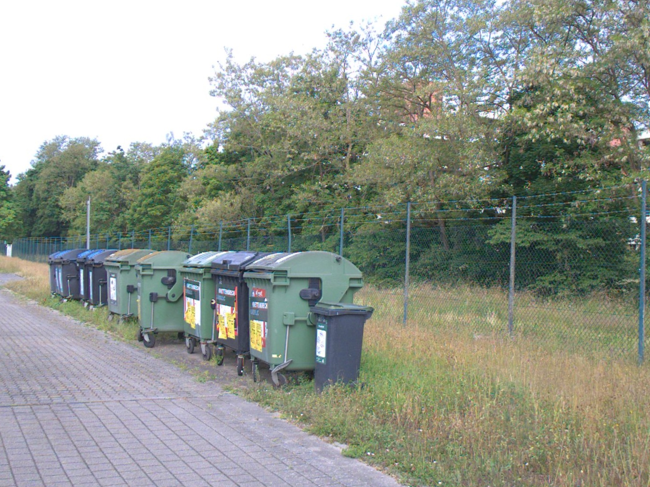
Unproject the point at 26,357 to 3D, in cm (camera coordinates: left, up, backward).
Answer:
(378, -138, -964)

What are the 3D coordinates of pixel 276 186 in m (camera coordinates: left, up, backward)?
(3.69, 4.13, -57.96)

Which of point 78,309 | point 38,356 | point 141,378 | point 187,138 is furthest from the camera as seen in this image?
point 187,138

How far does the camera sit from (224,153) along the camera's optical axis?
205 feet

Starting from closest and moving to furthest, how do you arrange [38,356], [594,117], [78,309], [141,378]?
1. [141,378]
2. [38,356]
3. [78,309]
4. [594,117]

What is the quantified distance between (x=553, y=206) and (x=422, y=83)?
10725 millimetres

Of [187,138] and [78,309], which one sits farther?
[187,138]

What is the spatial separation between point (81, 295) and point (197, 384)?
12.3m

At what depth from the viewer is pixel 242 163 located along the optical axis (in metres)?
58.2

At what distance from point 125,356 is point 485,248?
2271cm

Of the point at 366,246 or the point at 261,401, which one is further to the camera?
the point at 366,246

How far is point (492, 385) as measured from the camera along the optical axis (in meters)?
6.45

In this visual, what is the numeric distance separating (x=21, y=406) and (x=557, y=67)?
21.8 meters

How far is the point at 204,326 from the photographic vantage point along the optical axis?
10.3m

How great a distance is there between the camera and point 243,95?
2070 inches

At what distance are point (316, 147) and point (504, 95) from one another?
1919 centimetres

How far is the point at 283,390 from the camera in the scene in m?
7.57

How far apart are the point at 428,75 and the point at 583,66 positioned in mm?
8774

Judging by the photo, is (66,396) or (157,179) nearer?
(66,396)

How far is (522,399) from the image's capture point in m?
6.57

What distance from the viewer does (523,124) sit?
26197mm

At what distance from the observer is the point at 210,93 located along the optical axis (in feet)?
170

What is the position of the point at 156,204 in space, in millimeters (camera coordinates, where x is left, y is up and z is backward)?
(15802, 3475, -71239)
